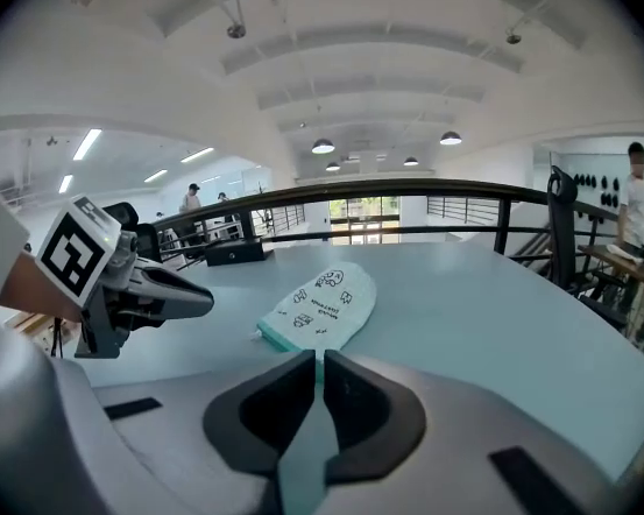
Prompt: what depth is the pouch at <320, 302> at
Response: About 27.2 centimeters.

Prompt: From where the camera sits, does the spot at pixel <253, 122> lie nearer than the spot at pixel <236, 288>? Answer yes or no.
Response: No.

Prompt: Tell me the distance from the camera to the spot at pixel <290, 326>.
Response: About 24.7 centimeters.

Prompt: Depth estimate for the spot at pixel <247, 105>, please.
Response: About 315.4 centimeters.

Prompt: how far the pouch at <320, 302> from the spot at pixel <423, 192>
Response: About 76.9 centimeters.

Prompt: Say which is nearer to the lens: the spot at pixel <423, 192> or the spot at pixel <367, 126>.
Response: The spot at pixel <423, 192>.

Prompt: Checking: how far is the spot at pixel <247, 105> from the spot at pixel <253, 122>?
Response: About 46.2 centimeters.

